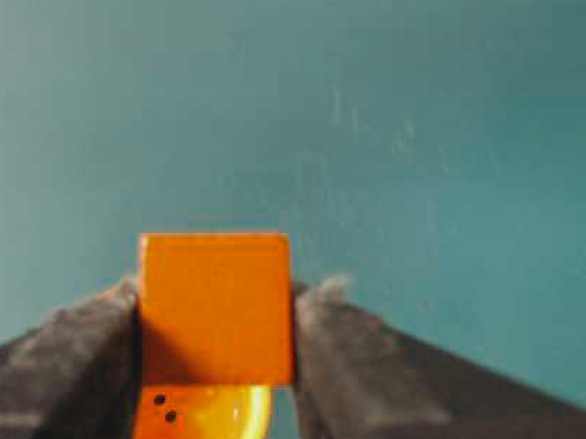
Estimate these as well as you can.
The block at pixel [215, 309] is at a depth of 14 cm.
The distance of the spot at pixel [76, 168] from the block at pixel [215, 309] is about 17 cm.
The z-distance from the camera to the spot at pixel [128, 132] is 31 cm.
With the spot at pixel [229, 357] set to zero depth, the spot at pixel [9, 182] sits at 16 cm.
